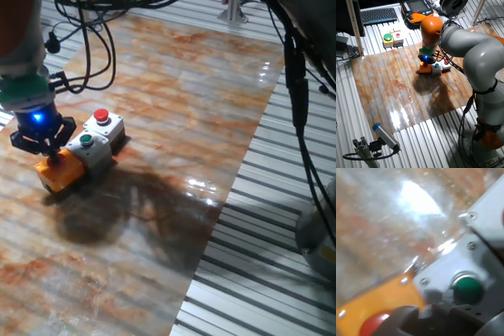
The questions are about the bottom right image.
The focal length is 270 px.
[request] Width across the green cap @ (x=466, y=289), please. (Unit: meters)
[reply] 0.025 m
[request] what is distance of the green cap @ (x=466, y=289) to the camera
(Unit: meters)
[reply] 0.230 m
